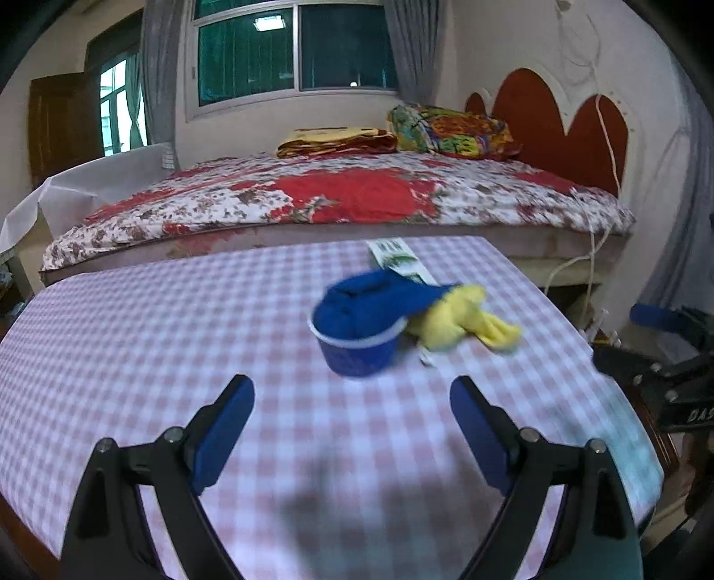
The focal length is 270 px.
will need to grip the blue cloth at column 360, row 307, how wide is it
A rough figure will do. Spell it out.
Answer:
forty-eight millimetres
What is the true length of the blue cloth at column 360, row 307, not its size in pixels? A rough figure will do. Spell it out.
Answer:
one hundred seven millimetres
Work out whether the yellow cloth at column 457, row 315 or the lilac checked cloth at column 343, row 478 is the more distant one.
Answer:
the yellow cloth
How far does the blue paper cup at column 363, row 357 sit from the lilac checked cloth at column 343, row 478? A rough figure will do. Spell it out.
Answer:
ninety-six millimetres
